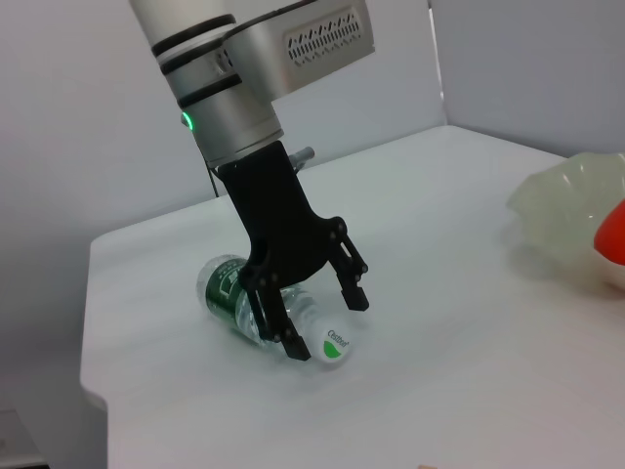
Query: How much distance separates the camera from the surface at (602, 172), in cm? Tell me briefly.
Result: Maybe 57.3 centimetres.
Query: What distance is the surface at (169, 143) from the camera at, in cm? Tell me briefly.
Result: About 87.3 centimetres from the camera.
Query: I wonder if the surface at (482, 298) is further away from the camera than the surface at (405, 387). Answer yes or no.
Result: yes
Query: Is the surface at (334, 22) more in the foreground than the surface at (310, 405)? Answer yes or no.
Result: yes
Query: From where this photo was taken, how far away is the surface at (355, 389), in cm? Answer in a sentence.
Result: It's about 42.9 centimetres away.
Query: how far is it the surface at (310, 405) to the surface at (602, 172)
Measure in cm. Tell me briefly.
Result: roughly 36.4 centimetres
Query: Between the surface at (355, 389) and the surface at (169, 143), what's the distance, in cm? Answer in a sentence.
Result: My estimate is 56.5 centimetres.
